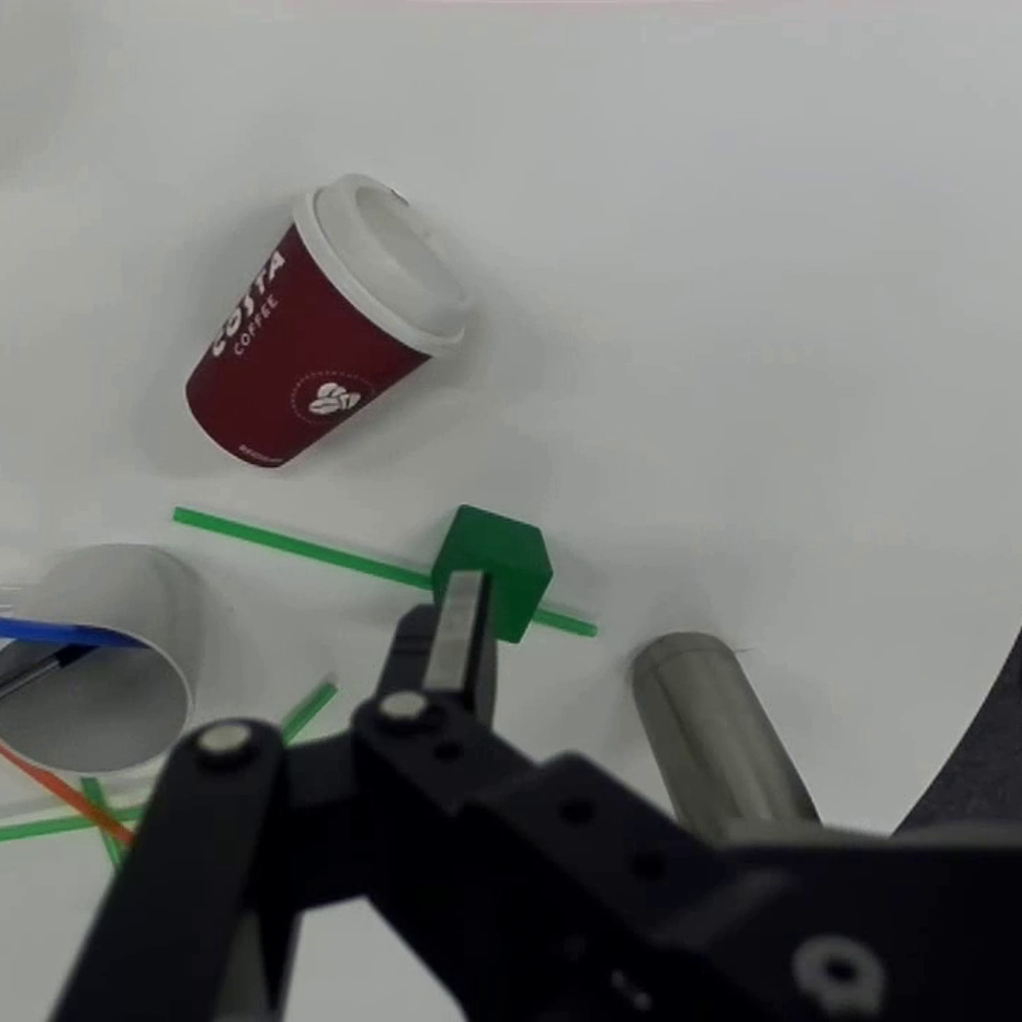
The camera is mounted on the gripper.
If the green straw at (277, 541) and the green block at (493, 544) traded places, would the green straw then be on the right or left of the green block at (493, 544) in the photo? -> right
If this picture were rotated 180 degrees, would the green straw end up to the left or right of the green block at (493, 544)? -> right
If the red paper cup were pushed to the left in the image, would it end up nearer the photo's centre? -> no
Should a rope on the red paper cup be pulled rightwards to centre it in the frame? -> yes
